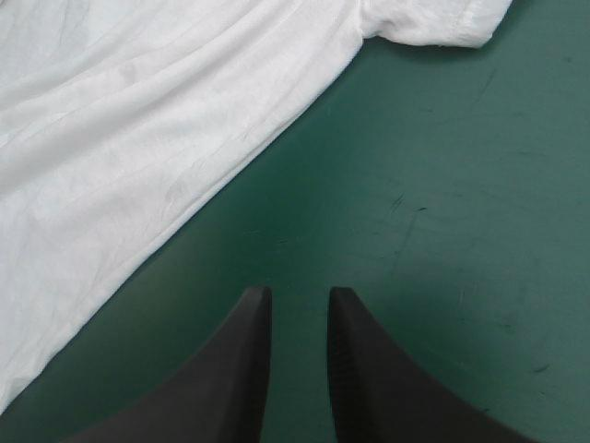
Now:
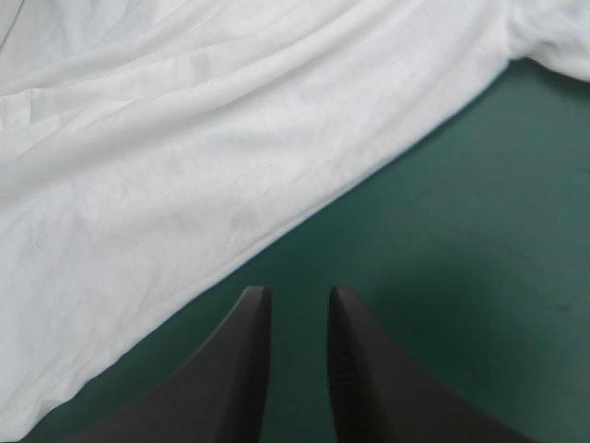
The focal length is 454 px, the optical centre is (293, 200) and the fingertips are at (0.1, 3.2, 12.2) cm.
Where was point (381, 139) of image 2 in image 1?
[278, 109]
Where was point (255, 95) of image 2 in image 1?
[177, 93]
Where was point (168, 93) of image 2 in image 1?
[101, 99]
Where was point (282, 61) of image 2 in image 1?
[195, 60]
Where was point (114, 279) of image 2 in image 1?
[69, 264]
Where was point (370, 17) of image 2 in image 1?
[262, 19]
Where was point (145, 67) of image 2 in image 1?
[81, 82]
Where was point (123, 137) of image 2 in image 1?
[65, 142]
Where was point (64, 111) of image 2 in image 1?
[13, 129]
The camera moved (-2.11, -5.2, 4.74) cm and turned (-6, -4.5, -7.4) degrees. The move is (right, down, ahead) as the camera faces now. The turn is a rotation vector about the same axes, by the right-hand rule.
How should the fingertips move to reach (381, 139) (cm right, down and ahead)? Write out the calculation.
Match in image 1: (278, 109)
Lens distortion: small
With the camera's turn undone = (278, 109) rotated by (6, 4.5, 7.4) degrees = (329, 59)
Shift in y = 59 - 139 = -80 px
Pixels from centre = 59 - 200 = -141 px
Depth = (focal length · move down - pixels from centre · move ahead) / shift = (454 · (-5.2) - (-141) · 4.74) / (-80) = (-2360.8 - (-668.34)) / (-80) = -1692.46 / (-80) = 21.2 cm
Right of the camera = (x - centre x) · depth / focal length = (381 - 293) · 21.2 / 454 = 4.1 cm
Down from the camera = (y - centre y) · depth / focal length = (139 - 200) · 21.2 / 454 = -2.8 cm
Offset = (right, down, depth) - fingertips = (4.1, -2.8, 21.2) - (0.1, 3.2, 12.2) = (4.0, -6.0, 9.0) cm
Between the fingers? no
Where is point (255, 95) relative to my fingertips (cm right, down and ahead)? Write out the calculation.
Match in image 1: (177, 93)
Lens distortion: small
With the camera's turn undone = (177, 93) rotated by (6, 4.5, 7.4) degrees = (229, 31)
Shift in y = 31 - 95 = -64 px
Pixels from centre = 31 - 200 = -169 px
Depth = (focal length · move down - pixels from centre · move ahead) / shift = (454 · (-5.2) - (-169) · 4.74) / (-64) = (-2360.8 - (-801.06)) / (-64) = -1559.74 / (-64) = 24.4 cm
Right of the camera = (x - centre x) · depth / focal length = (255 - 293) · 24.4 / 454 = -2.0 cm
Down from the camera = (y - centre y) · depth / focal length = (95 - 200) · 24.4 / 454 = -5.6 cm
Offset = (right, down, depth) - fingertips = (-2.0, -5.6, 24.4) - (0.1, 3.2, 12.2) = (-2.1, -8.8, 12.2) cm
Between the fingers? no
